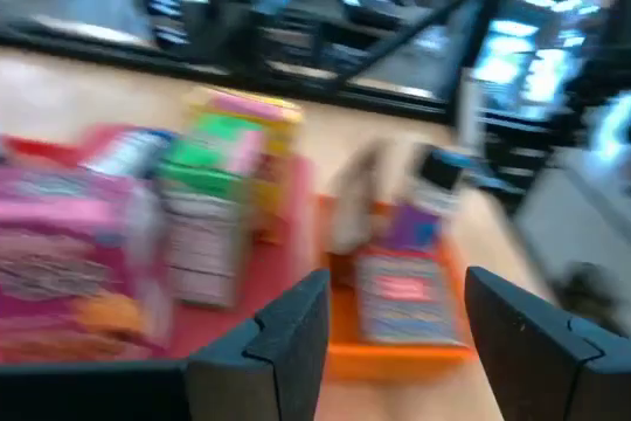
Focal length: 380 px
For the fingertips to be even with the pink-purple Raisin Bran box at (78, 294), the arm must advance 7 cm.
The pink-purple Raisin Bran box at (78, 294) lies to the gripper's left.
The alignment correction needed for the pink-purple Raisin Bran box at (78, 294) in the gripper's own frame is 15 cm left and 5 cm down.
